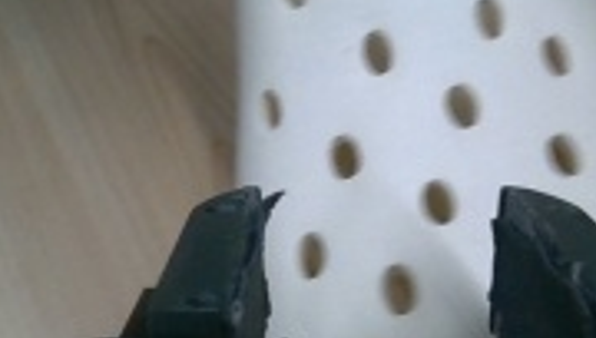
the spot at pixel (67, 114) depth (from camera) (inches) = 10.2
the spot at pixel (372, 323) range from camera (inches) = 5.7
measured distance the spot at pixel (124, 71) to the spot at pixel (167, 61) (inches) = 0.6
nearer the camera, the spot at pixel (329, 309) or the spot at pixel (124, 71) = spot at pixel (329, 309)
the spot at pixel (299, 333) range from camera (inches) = 5.9
